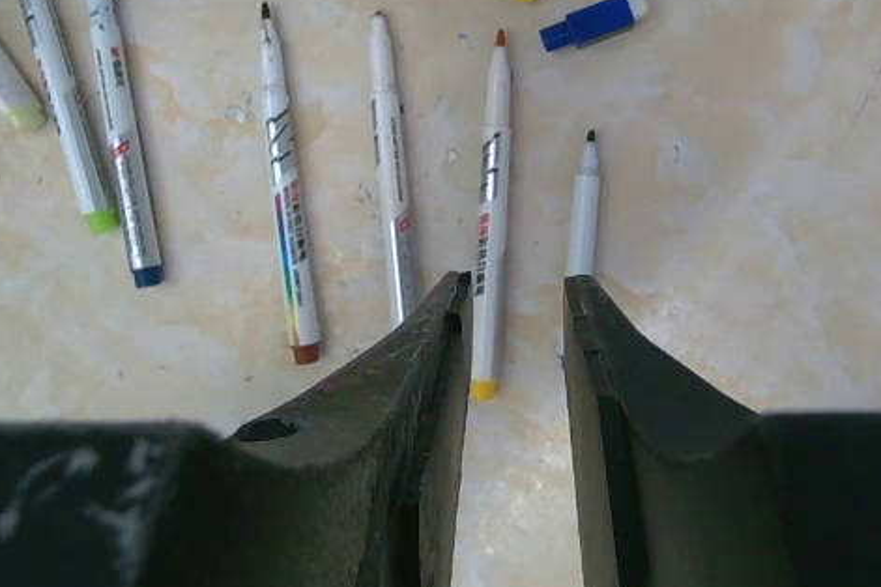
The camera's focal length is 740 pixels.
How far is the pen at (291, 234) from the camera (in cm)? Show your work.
Real size ≈ 13.5 cm
Endpoints: (264, 2), (307, 362)
Size in pixels = √((307 − 264)² + (362 − 2)²) = 363 px
Depth = focal length × real size / size in pixels = 740 × 13.5 / 363 = 27.5 cm
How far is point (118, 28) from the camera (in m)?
0.28
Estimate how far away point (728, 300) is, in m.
0.27
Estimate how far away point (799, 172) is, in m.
0.27
